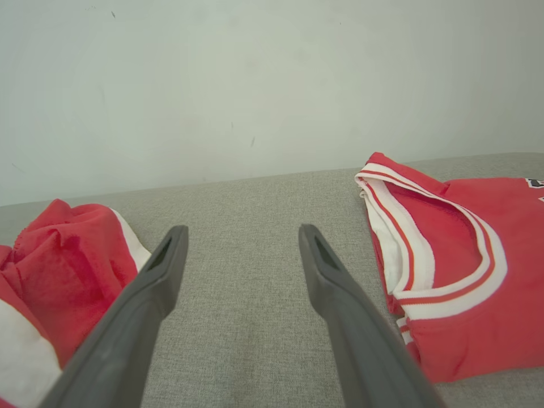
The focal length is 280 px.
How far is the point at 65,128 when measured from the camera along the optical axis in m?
0.52

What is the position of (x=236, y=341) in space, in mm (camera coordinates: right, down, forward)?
(-24, 92, 183)

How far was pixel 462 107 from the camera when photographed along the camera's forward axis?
455mm

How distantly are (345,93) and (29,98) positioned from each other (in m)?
0.59

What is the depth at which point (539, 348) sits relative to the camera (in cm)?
14.4

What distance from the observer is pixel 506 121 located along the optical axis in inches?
18.12

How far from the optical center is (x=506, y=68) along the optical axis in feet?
1.37

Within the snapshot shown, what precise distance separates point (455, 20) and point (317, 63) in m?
0.19

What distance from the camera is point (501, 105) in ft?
1.47

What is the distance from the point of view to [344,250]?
0.785 feet

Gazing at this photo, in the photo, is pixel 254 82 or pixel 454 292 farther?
pixel 254 82

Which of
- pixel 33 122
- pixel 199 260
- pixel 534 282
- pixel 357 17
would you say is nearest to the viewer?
pixel 534 282

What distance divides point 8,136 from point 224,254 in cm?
62.8

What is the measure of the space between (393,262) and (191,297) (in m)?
0.15

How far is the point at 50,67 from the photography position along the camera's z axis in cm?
45.7

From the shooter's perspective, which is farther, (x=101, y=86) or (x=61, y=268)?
(x=101, y=86)

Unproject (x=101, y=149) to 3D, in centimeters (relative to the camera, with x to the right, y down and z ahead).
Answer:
(-35.1, -11.2, 54.1)

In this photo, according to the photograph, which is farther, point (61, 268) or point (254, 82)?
point (254, 82)

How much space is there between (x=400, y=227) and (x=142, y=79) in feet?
1.52

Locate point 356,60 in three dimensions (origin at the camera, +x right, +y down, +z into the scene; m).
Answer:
(0.127, -0.217, 0.428)

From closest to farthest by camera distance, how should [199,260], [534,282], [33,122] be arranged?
[534,282] < [199,260] < [33,122]

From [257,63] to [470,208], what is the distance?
35.8 cm

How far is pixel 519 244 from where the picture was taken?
0.19 metres
